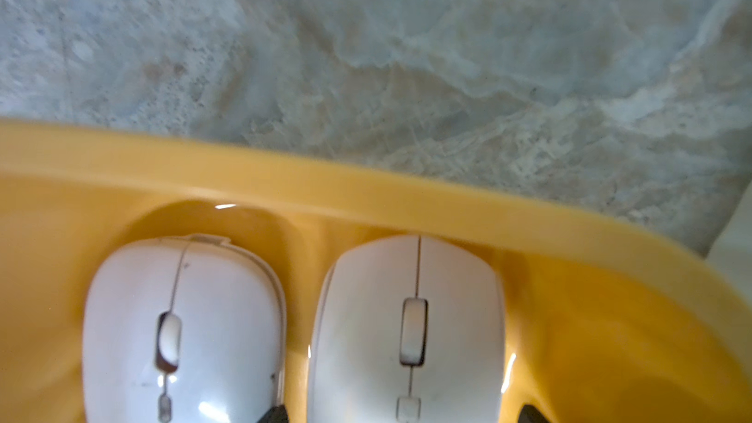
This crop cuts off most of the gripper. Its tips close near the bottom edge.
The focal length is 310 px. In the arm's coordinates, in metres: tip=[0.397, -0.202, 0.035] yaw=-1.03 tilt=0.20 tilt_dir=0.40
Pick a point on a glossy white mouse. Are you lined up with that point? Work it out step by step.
Glossy white mouse: pixel (186, 308)
Going straight down, the gripper lands at: (401, 416)
Error right in the image: about -0.060 m
Error up in the image: about 0.034 m
Image right, in the arm's axes = (cos(yaw), sin(yaw)) = (cos(-1.03), sin(-1.03)) = (0.515, -0.857)
Image up, in the arm's axes = (-sin(yaw), cos(yaw)) = (0.857, 0.515)
Move = error right * image right + error up * image up = -0.060 * (0.515, -0.857) + 0.034 * (0.857, 0.515) = (-0.002, 0.069) m
Target = tip + move = (0.397, -0.202) + (-0.002, 0.069) = (0.395, -0.133) m
Distance to move = sqrt((-0.002)^2 + 0.069^2) = 0.069 m
Lined up (within 0.02 m)? 0.069 >= 0.02, so no
